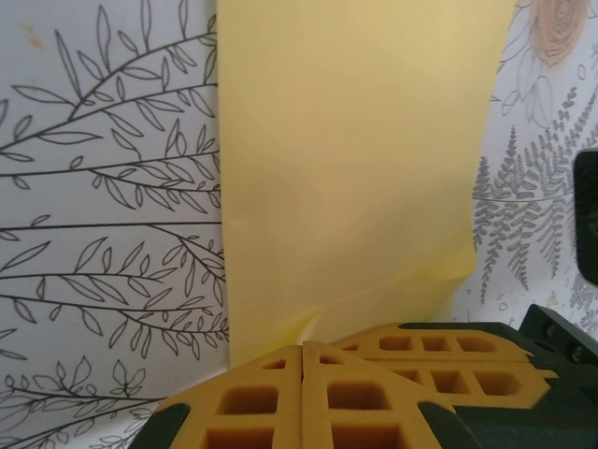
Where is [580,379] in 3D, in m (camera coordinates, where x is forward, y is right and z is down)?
(0.092, 0.072, 0.039)

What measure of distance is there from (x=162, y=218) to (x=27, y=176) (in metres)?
0.024

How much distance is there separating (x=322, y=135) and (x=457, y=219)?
0.070 meters

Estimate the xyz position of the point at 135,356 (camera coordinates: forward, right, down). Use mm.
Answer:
(81, -35, 29)

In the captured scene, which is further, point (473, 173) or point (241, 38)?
point (473, 173)

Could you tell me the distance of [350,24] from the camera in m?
0.086

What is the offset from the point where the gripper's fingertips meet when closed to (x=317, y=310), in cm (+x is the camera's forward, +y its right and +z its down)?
(1.5, 0.5, -1.0)

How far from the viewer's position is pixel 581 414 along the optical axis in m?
0.079

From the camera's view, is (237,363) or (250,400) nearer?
(250,400)

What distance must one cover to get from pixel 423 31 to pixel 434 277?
8.2 cm

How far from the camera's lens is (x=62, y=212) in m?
0.065

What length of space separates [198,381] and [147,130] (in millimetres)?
62

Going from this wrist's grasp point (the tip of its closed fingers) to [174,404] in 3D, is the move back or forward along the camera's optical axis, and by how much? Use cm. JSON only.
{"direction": "back", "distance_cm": 3.0}

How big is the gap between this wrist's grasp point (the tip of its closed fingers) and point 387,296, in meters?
0.044

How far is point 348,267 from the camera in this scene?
0.111 metres

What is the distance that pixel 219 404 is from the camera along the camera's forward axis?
66mm

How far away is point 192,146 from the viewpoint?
0.244ft

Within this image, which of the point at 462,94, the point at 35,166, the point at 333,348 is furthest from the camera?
the point at 462,94

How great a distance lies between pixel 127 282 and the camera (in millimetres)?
75

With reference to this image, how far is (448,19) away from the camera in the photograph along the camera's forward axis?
102mm

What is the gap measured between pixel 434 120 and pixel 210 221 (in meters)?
0.075

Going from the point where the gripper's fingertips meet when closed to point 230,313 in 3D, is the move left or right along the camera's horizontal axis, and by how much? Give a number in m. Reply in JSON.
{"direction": "left", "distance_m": 0.018}

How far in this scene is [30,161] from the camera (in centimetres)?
6.0

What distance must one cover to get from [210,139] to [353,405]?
0.200 ft

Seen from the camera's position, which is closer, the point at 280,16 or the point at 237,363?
the point at 280,16

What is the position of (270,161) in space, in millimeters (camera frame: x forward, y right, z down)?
(85, -6, -15)

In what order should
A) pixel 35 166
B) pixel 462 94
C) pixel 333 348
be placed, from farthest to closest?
pixel 462 94, pixel 333 348, pixel 35 166
